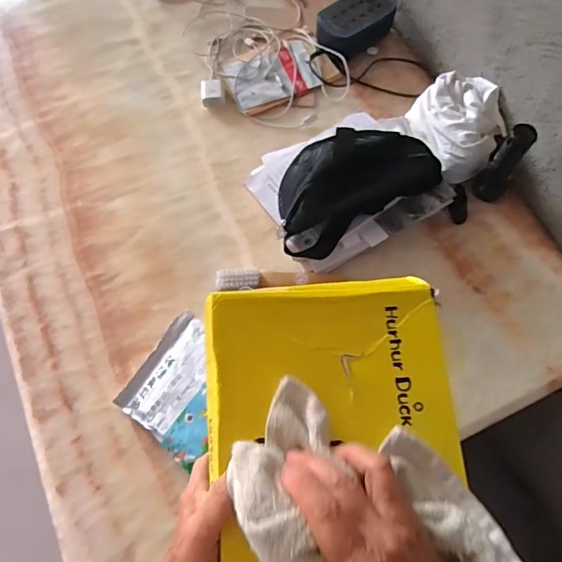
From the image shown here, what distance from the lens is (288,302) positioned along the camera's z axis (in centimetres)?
37.6

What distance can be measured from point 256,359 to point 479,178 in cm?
59.8

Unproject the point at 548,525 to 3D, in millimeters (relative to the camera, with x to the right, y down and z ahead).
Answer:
(573, 524, 1008)

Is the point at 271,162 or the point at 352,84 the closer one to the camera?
the point at 271,162

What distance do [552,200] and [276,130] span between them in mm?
500

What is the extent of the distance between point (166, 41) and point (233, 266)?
0.53 meters

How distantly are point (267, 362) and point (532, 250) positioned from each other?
621mm

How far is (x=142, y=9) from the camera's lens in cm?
101.5

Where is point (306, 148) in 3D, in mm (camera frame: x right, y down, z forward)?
(44, -225, 807)

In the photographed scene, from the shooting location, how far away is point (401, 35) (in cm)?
98.0

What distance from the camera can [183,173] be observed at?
0.86m

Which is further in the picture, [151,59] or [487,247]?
[151,59]

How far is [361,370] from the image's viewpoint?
1.219 feet

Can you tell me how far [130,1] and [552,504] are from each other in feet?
4.51

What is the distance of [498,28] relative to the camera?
72.8 centimetres

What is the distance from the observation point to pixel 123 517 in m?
0.67

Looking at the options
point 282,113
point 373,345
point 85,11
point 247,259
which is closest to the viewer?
point 373,345

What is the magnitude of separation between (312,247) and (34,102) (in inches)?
24.82

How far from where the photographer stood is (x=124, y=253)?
821 millimetres

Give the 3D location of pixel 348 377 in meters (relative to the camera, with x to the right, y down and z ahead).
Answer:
(0.053, 0.075, 0.368)

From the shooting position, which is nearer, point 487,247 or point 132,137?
point 487,247

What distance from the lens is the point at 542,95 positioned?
0.71 m

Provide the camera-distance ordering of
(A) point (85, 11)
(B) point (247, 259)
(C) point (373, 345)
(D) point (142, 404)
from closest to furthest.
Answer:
1. (C) point (373, 345)
2. (D) point (142, 404)
3. (B) point (247, 259)
4. (A) point (85, 11)
